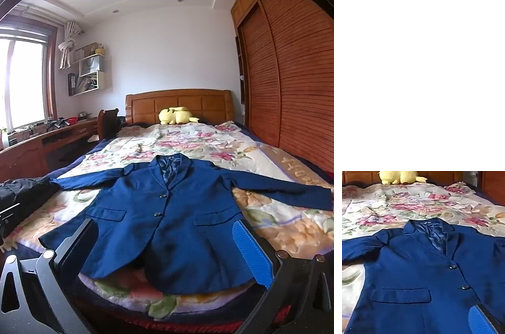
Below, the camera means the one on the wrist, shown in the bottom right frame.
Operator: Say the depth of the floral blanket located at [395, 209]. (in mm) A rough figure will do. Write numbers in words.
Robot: one thousand ninety-nine millimetres
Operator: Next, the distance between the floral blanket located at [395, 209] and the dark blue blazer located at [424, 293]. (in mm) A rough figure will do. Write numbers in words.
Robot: eight hundred four millimetres
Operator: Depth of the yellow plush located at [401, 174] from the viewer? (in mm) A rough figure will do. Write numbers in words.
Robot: one thousand six hundred sixty-five millimetres
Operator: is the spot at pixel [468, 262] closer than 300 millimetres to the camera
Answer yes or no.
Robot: no
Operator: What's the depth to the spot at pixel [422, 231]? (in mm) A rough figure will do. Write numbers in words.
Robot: seven hundred thirty-one millimetres
